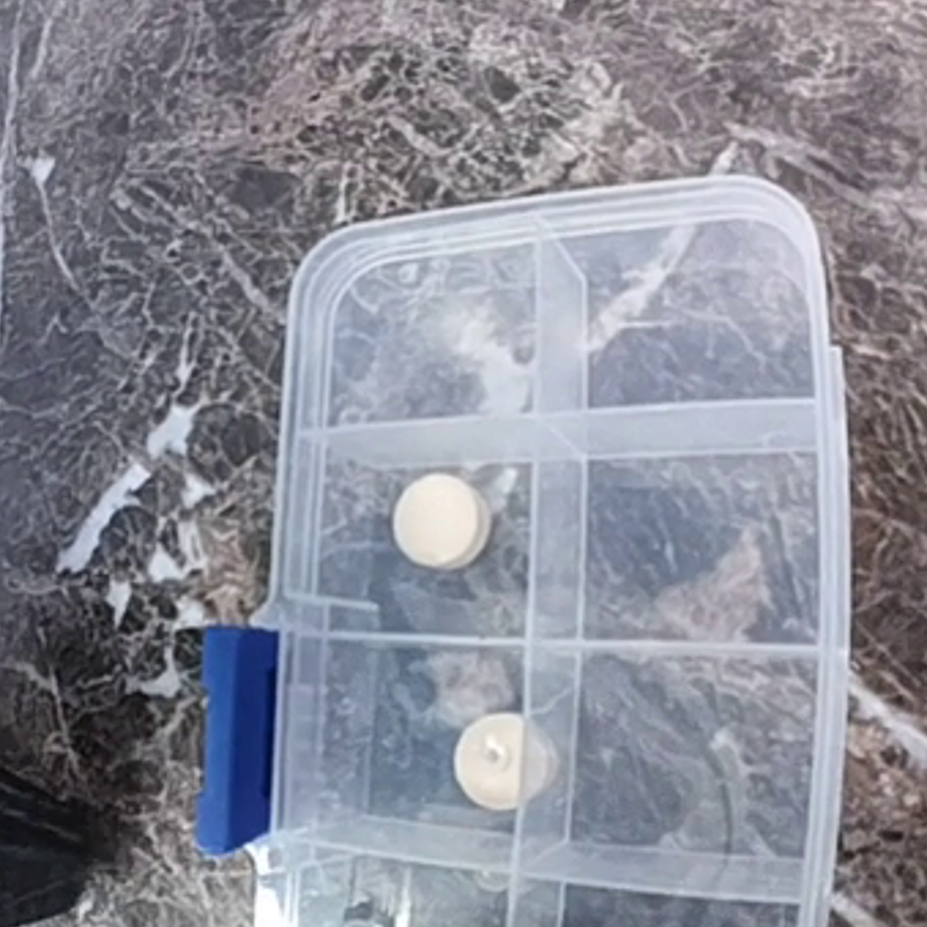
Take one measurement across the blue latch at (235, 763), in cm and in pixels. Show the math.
Actual size ≈ 2.6 cm
Endpoints: (232, 852), (241, 631)
Size in the image = √((241 - 232)² + (852 - 631)²) = 221 px
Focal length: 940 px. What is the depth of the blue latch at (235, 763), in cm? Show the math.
Depth = focal length · actual size / size in the image = 940 · 2.6 / 221 = 11.1 cm
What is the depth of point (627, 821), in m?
0.109
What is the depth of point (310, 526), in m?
0.137
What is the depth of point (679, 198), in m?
0.115
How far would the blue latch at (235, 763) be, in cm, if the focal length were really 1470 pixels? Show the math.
Depth = focal length · actual size / size in the image = 1470 · 2.6 / 221 = 17.3 cm
